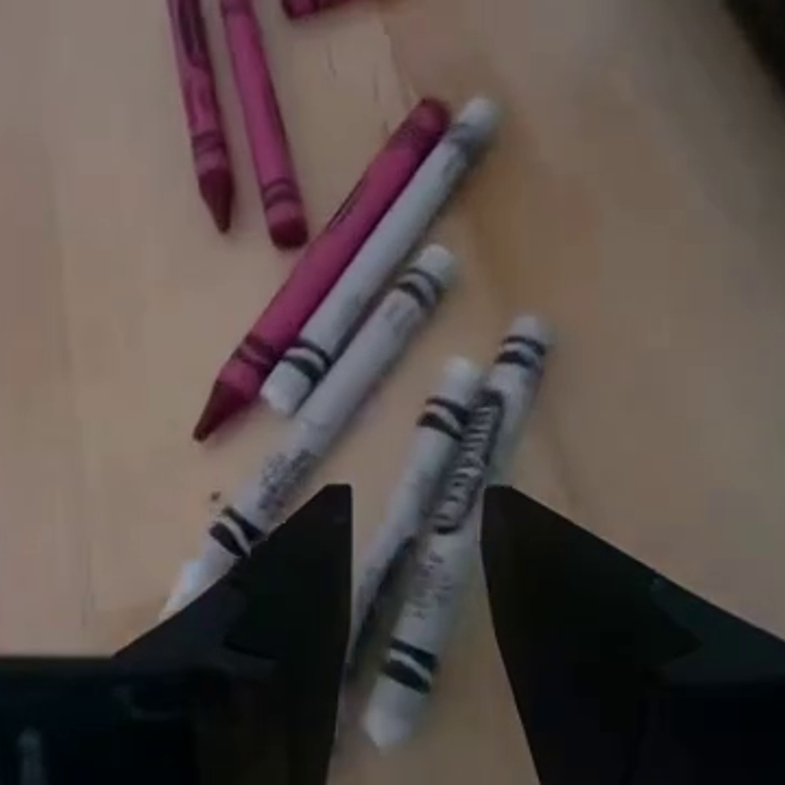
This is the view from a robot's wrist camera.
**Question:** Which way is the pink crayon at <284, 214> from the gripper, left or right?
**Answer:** Left!

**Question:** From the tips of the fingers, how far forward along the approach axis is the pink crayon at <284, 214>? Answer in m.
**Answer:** 0.065 m ahead.

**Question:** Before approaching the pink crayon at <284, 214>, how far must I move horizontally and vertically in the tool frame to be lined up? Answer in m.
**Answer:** It's 0.027 m to the left and 0.040 m up in the gripper's frame.

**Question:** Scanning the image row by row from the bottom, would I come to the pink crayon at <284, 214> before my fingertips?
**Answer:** No.

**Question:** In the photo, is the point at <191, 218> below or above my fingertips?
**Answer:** The point at <191, 218> appears above the fingertips in the photo.

